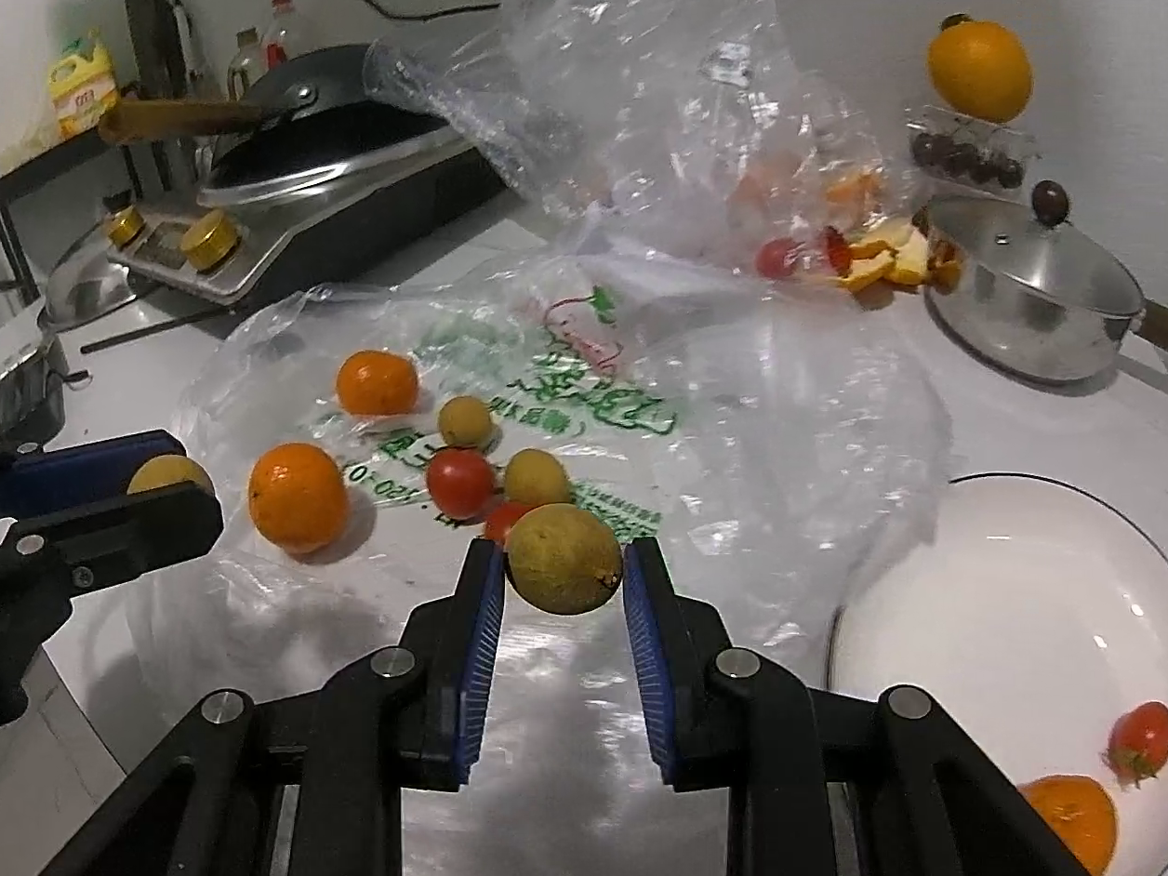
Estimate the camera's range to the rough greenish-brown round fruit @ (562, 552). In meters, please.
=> I'd say 0.12 m.
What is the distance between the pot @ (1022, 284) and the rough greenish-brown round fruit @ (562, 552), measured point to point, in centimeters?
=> Roughly 30 cm in a straight line.
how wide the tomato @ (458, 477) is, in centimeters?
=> 3 cm or so.
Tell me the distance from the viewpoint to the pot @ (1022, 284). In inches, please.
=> About 9 in from the camera.
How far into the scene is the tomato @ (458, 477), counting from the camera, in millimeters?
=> I'd estimate 223 mm.
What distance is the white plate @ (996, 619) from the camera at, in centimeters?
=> Estimated at 16 cm.
